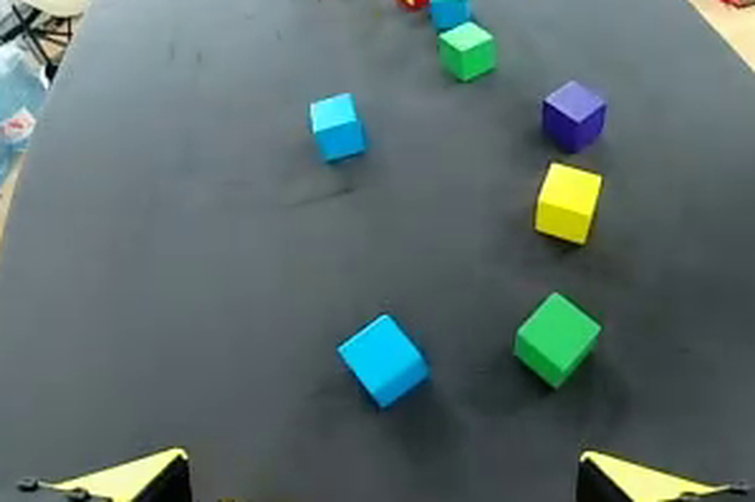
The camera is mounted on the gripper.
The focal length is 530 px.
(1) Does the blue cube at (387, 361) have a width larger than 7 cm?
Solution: no
